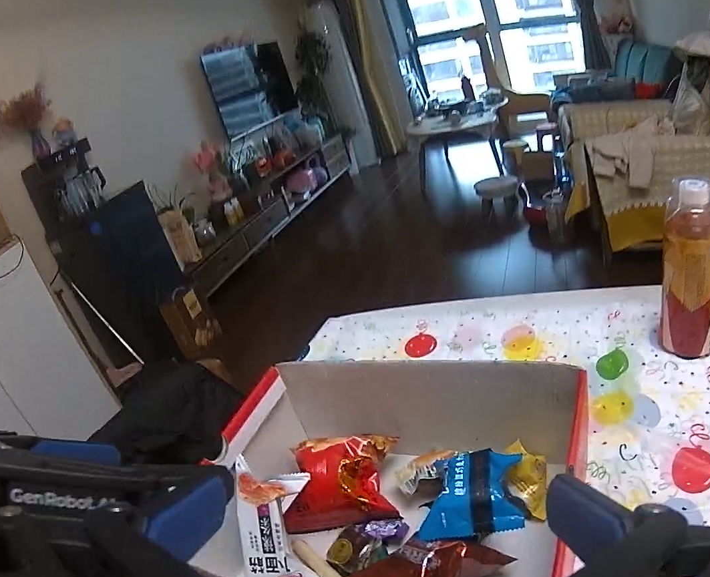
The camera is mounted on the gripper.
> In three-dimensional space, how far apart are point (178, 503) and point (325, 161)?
Approximately 4.20 m.
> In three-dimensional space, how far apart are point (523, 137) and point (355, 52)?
Approximately 1.80 m.
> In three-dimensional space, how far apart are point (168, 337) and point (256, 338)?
Approximately 0.45 m.
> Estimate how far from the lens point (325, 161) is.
Close to 4.13 m.
